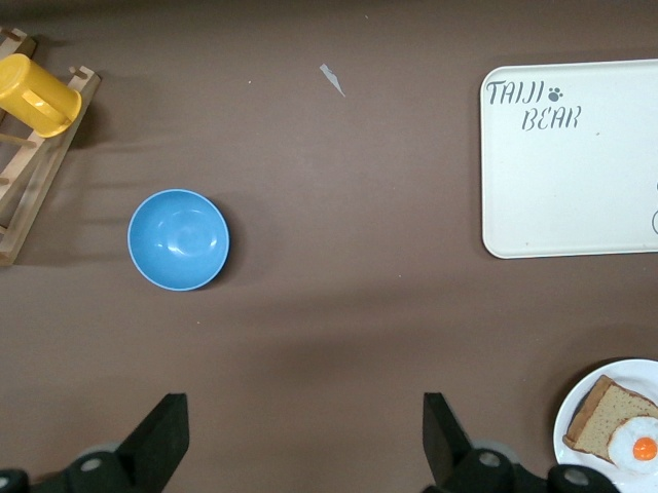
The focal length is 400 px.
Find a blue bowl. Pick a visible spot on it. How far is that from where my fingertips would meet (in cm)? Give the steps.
Where the fingertips would meet: pixel (307, 401), depth ~ 16.4 cm
Blue bowl: pixel (177, 230), depth ~ 55.8 cm
Forward = object depth - fingertip depth = 55.8 - 16.4 = 39.4 cm
Right of the fingertips ~ -20.7 cm
Down from the fingertips ~ -9.1 cm
Distance = sqrt(forward**2 + right**2 + down**2) = sqrt(39.4**2 + (-20.7)**2 + (-9.1)**2) = 45.4 cm
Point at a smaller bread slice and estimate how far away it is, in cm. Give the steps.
Position in the image: (611, 405)
Opposite edges: (595, 454), (629, 391)
Apparent size = sqrt((629 - 595)**2 + (454 - 391)**2) = 72 px
True size ~ 10.4 cm
Depth = focal length * true size / apparent size = 400 * 10.4 / 72 = 57.8 cm
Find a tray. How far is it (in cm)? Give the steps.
Position in the image: (570, 130)
Opposite edges: (568, 65), (571, 255)
Apparent size = sqrt((571 - 568)**2 + (255 - 65)**2) = 190 px
True size ~ 26.4 cm
Depth = focal length * true size / apparent size = 400 * 26.4 / 190 = 55.6 cm
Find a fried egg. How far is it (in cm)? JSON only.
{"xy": [633, 441], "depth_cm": 55.2}
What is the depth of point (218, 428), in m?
0.59
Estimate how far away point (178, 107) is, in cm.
55.6
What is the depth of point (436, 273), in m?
0.57
